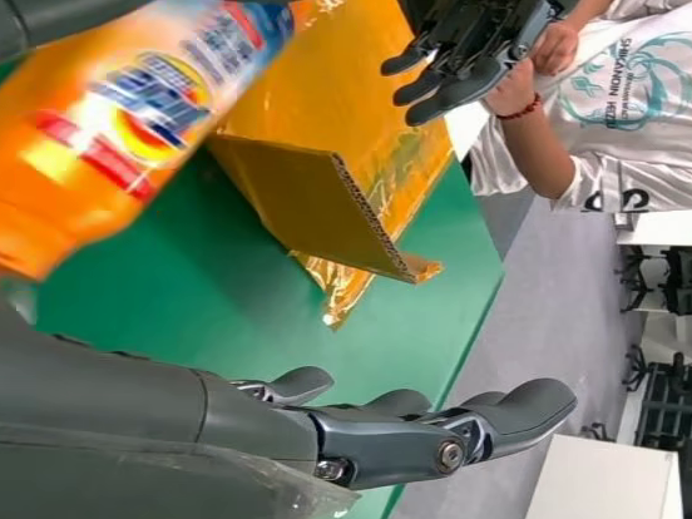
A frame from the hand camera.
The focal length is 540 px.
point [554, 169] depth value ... 38.2 in.
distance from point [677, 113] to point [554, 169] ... 10.0 in.
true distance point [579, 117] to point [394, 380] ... 29.7 in.
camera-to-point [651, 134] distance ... 38.7 in.
